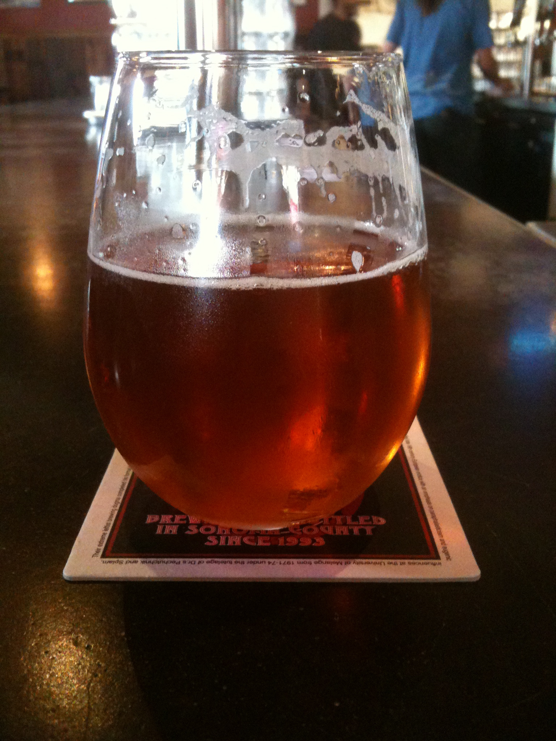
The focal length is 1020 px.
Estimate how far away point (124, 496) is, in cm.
28.6
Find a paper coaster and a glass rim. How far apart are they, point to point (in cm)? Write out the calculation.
Paper coaster: at (301, 552), depth: about 26.2 cm
Glass rim: at (258, 58), depth: about 22.4 cm
Offset in the image plane: about 11.5 cm
Depth offset = 26.2 - 22.4 = 3.8 cm
Straight-line distance = sqrt(offset in the image plane^2 + depth offset^2) = sqrt(11.5^2 + 3.8^2) = 12.1 cm
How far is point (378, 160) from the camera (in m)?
0.248
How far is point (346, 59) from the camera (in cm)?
23.4
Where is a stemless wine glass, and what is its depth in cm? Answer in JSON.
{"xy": [258, 278], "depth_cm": 23.3}
